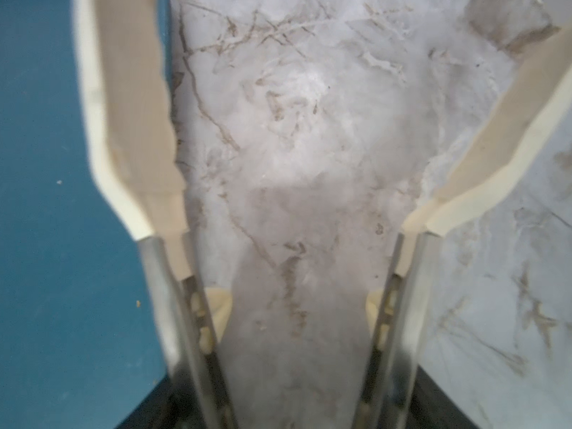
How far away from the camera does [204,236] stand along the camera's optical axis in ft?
0.357

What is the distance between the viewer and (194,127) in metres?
0.118

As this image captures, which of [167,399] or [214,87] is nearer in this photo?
[167,399]

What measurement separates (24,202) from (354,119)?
15.0 cm

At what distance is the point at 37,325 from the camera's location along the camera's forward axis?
0.323 ft

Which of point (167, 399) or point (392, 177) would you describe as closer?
point (167, 399)

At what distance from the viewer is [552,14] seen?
0.127 m

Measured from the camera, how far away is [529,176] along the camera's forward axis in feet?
0.366

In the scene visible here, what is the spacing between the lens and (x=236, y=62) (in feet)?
0.407

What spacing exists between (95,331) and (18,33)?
139 mm

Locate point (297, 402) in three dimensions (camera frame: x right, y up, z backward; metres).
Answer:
(0.005, -0.071, -0.097)

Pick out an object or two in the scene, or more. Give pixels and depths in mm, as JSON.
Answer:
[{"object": "flat dark-teal tray", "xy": [25, 186], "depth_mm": 108}]

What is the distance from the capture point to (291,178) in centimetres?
11.3

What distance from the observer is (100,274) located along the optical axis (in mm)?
102

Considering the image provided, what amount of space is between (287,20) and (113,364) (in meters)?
0.169

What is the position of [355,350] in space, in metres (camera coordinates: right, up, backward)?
(0.029, -0.053, -0.100)

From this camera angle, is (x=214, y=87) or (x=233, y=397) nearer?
(x=233, y=397)

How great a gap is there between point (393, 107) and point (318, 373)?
0.394 ft
